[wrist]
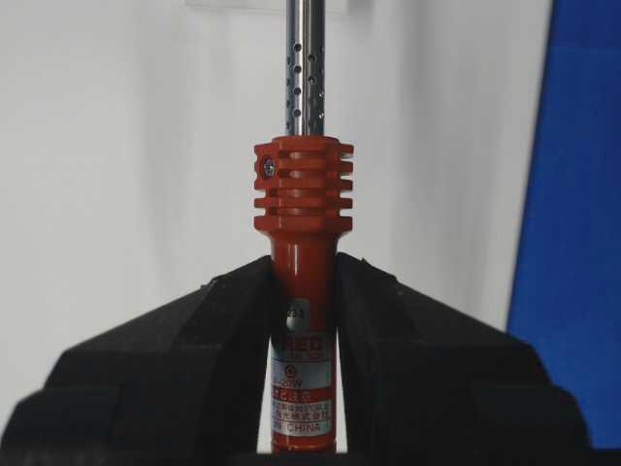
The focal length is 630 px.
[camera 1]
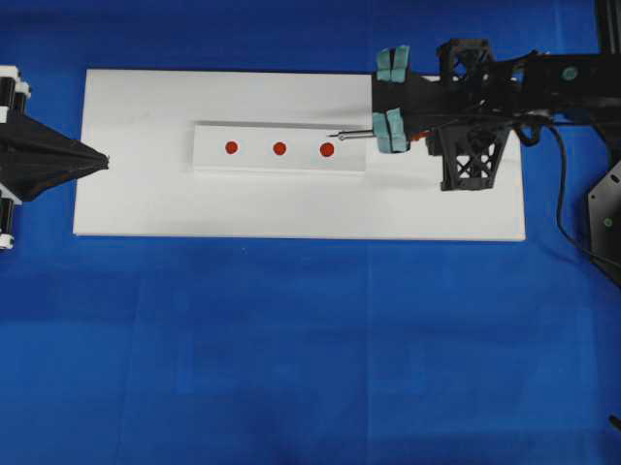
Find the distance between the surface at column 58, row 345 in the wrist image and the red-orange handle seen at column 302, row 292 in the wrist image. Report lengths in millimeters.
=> 165
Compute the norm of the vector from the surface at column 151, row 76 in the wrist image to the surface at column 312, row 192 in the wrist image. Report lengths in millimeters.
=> 128
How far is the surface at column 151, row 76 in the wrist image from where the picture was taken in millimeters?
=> 228
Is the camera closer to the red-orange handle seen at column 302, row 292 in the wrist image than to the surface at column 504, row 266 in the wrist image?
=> Yes.
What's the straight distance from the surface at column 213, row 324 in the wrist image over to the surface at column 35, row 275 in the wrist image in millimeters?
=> 184
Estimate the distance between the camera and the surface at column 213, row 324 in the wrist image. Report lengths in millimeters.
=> 82
